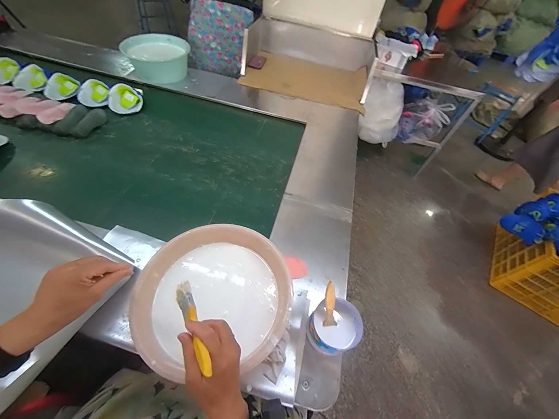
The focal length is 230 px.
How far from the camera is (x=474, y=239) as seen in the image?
1862 mm

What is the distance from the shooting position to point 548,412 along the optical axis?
1285 millimetres

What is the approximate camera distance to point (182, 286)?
1.332 feet

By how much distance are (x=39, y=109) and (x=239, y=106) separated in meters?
0.822

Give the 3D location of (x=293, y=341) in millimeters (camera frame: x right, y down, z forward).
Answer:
(32, 303, 541)

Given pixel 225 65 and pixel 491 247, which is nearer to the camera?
pixel 225 65

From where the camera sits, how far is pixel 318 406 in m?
0.482

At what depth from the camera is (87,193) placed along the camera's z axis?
0.783 metres

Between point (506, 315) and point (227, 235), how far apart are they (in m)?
1.898

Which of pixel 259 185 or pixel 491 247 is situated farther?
pixel 491 247

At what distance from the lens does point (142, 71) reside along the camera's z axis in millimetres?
1206

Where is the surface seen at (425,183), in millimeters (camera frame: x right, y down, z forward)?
(1396, -249, 2240)

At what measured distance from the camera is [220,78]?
132.2 centimetres

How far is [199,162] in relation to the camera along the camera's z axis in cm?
93.0

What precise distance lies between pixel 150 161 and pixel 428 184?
2.330m

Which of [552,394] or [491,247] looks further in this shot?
[491,247]

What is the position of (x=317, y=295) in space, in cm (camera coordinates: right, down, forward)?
(10.2, 22.7, 61.9)

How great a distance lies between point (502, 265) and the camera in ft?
5.212

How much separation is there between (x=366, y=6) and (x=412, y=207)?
1.433 m

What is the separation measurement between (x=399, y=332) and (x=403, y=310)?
5.00 inches

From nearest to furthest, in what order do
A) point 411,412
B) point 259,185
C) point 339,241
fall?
point 339,241 < point 259,185 < point 411,412

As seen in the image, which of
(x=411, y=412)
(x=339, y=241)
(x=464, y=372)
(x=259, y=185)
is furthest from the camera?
(x=464, y=372)

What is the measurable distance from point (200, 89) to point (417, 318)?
176.4 centimetres
